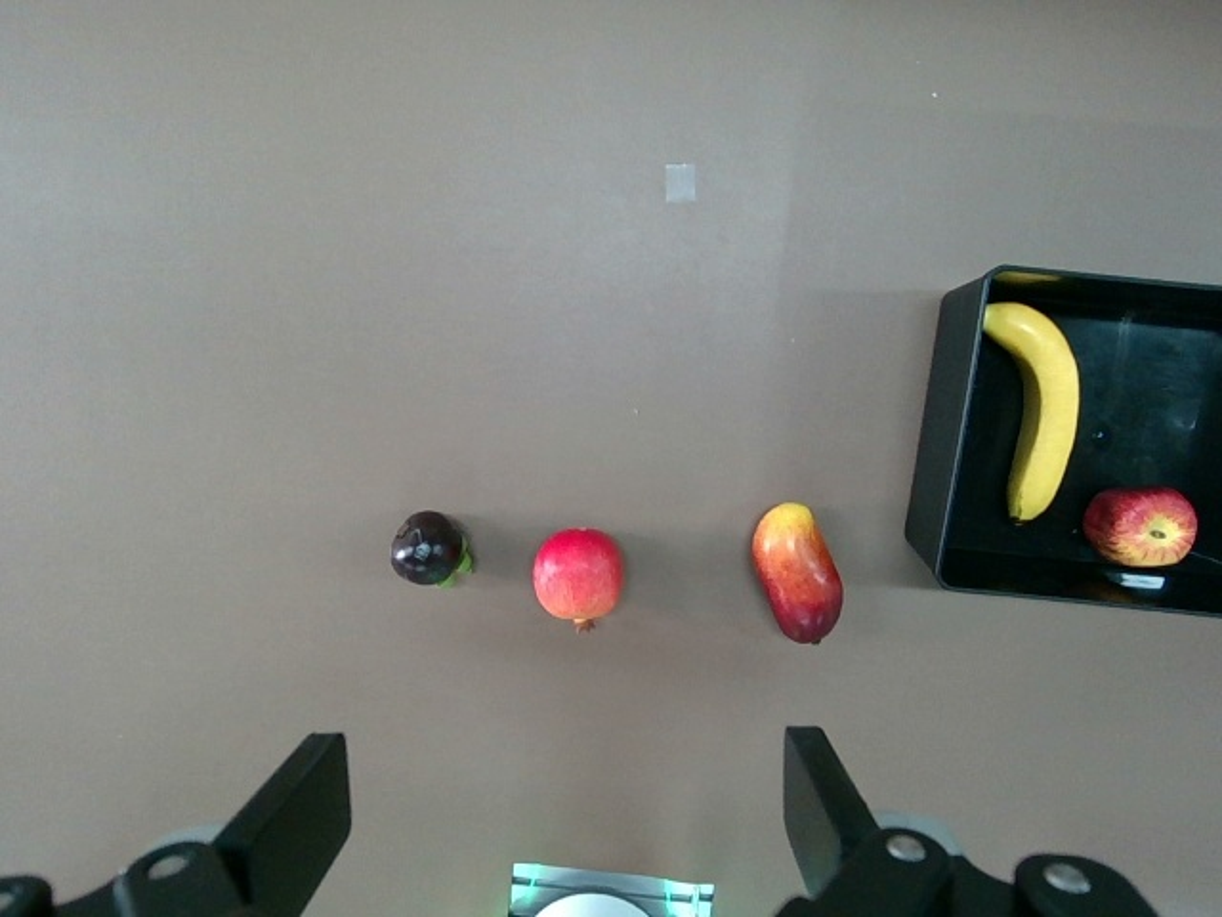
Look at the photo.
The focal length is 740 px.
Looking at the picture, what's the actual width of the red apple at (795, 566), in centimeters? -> 6.0
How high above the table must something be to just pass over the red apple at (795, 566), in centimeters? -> 6.1
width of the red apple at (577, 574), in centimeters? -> 7.6
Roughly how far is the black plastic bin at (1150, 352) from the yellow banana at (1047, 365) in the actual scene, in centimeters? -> 11.8
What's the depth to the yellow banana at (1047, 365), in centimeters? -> 58.4
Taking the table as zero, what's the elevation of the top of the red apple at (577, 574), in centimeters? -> 6.9
